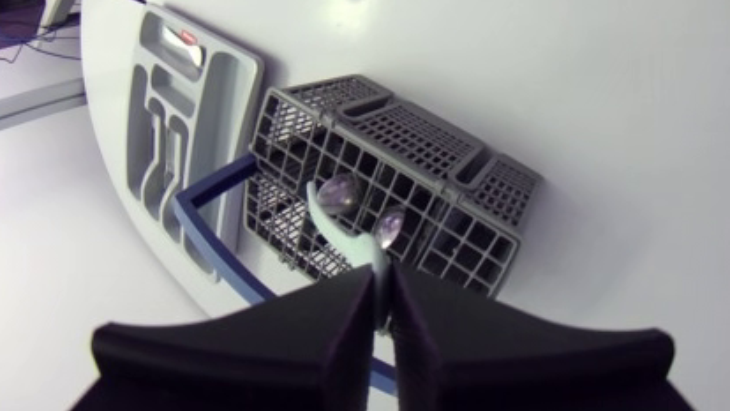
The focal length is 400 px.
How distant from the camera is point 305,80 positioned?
41.9 centimetres

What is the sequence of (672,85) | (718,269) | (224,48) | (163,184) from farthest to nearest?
1. (163,184)
2. (224,48)
3. (718,269)
4. (672,85)

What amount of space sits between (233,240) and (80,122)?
0.917m

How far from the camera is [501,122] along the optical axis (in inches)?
12.80

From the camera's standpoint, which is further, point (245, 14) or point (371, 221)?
point (245, 14)

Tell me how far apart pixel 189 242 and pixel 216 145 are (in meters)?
0.176

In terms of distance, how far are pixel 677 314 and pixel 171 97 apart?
0.679 meters

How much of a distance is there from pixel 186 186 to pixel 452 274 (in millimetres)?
419

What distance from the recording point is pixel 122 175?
798 millimetres

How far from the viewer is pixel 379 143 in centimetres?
26.9

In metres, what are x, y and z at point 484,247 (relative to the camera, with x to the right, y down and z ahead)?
(0.077, 0.029, 0.253)

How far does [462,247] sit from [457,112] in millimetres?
140

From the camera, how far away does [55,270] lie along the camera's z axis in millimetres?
692

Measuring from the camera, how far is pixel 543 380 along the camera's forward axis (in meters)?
0.039

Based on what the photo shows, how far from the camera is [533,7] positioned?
0.891 feet

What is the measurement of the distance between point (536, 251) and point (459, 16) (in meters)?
0.226

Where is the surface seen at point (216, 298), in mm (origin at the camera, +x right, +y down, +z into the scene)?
(-291, 187, 731)

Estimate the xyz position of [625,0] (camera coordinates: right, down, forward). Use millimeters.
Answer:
(200, -153, 229)

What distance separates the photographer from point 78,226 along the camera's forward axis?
0.801 metres

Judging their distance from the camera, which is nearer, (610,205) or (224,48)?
(610,205)

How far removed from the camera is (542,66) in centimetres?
28.8

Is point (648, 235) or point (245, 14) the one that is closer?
point (648, 235)

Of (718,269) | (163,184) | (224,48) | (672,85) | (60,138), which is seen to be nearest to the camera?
(672,85)
